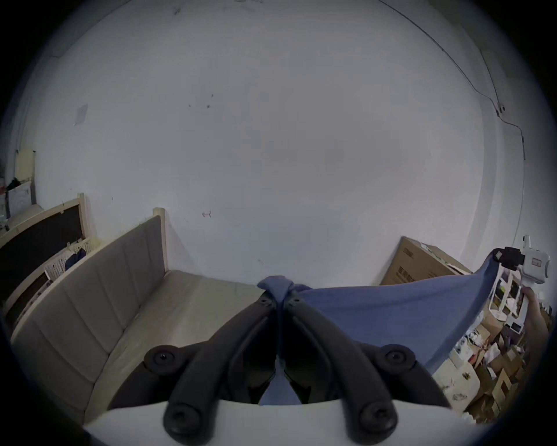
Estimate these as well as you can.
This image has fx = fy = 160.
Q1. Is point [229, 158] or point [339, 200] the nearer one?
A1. point [229, 158]

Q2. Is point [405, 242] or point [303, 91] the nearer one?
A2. point [303, 91]

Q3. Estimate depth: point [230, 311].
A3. approximately 28 inches

